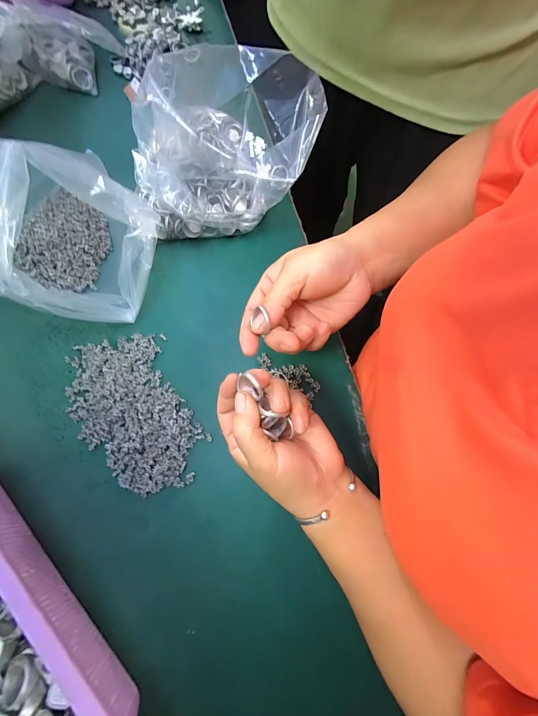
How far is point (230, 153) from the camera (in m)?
0.264
